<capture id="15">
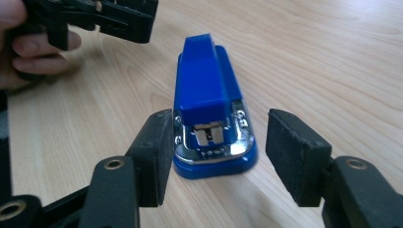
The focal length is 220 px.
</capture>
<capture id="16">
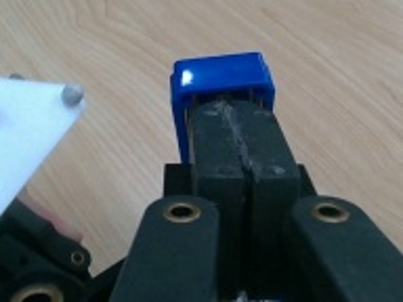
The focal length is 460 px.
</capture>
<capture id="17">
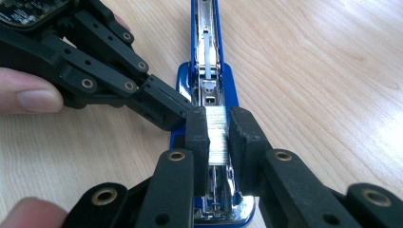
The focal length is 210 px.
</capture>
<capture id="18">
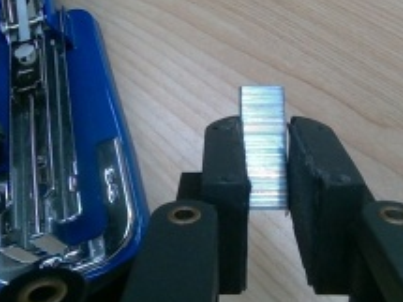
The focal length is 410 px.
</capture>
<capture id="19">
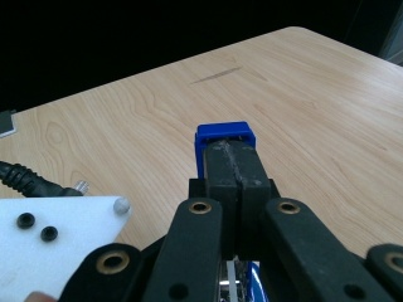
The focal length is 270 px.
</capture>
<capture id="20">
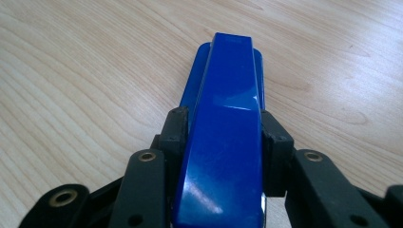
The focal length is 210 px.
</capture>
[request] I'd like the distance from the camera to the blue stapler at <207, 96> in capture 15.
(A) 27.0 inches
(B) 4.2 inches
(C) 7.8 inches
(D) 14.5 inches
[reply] B
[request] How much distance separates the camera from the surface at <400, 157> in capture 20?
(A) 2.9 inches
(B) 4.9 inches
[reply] B
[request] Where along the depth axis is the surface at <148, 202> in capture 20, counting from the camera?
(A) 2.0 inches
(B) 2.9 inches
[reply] A
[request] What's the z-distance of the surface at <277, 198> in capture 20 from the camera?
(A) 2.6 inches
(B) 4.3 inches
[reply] B
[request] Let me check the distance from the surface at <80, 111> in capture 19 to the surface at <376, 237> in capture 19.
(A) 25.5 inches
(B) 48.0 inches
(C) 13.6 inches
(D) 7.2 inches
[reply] C
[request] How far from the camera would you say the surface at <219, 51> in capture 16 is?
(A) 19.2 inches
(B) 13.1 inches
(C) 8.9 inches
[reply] B
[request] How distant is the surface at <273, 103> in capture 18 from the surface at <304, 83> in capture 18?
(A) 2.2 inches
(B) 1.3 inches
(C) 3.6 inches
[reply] C
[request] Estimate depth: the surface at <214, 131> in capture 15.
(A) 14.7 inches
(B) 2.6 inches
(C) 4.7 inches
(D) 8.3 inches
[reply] C
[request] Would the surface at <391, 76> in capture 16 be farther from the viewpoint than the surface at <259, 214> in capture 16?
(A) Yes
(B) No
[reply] A
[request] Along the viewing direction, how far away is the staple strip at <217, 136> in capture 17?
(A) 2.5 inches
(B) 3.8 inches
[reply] B
